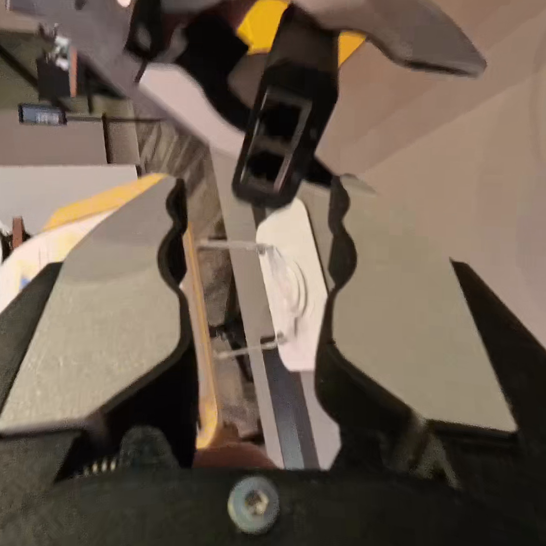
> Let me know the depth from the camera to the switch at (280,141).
~11.9 cm
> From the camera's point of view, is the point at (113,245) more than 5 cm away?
yes
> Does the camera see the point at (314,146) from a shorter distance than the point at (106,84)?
yes
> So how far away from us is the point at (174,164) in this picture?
~367.6 cm
